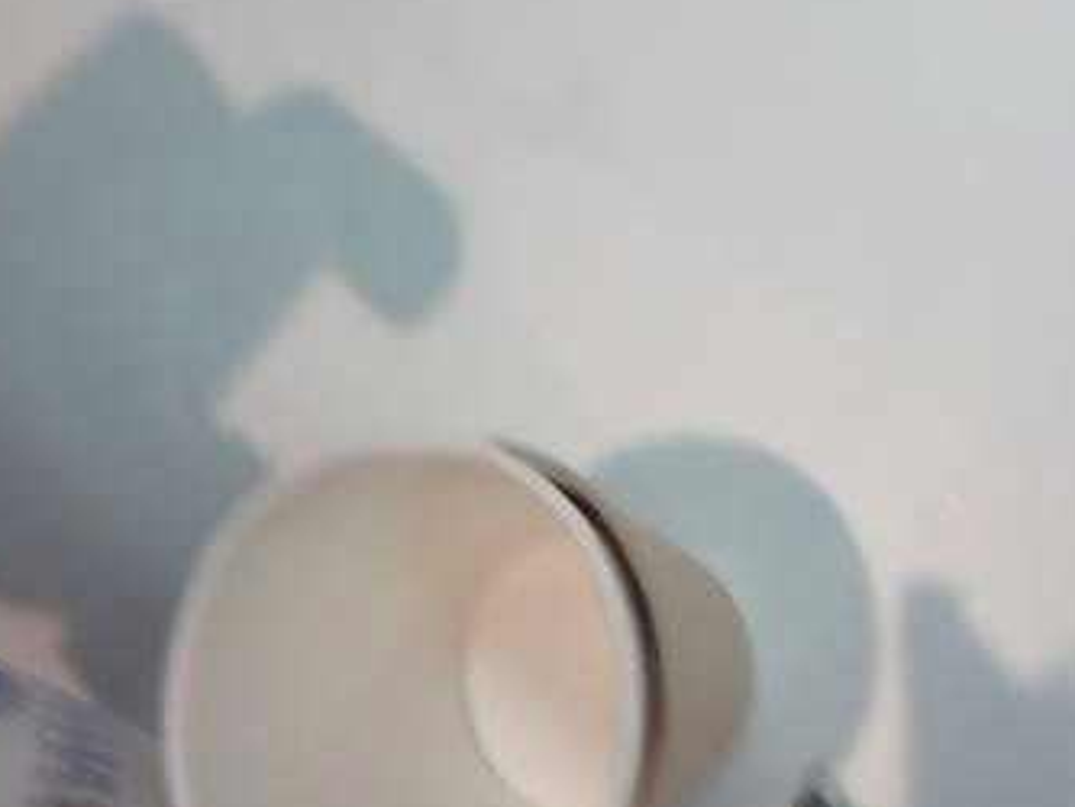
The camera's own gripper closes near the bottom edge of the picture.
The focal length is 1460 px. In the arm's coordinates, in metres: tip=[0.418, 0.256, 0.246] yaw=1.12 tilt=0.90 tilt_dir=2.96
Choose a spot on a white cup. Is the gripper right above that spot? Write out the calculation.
White cup: at (443, 673)
Where the gripper would land: (894, 736)
Error right in the picture: about -0.084 m
Error up in the picture: about 0.009 m
Picture right, in the arm's axes = (cos(yaw), sin(yaw)) = (cos(1.12), sin(1.12)) = (0.436, 0.900)
Picture up, in the arm's axes = (-sin(yaw), cos(yaw)) = (-0.900, 0.436)
Move = error right * picture right + error up * picture up = -0.084 * (0.436, 0.900) + 0.009 * (-0.900, 0.436) = (-0.045, -0.072) m
Target = tip + move = (0.418, 0.256) + (-0.045, -0.072) = (0.373, 0.184) m
Distance to move = sqrt((-0.045)^2 + (-0.072)^2) = 0.085 m
Lined up (within 0.02 m)? 0.085 >= 0.02, so no
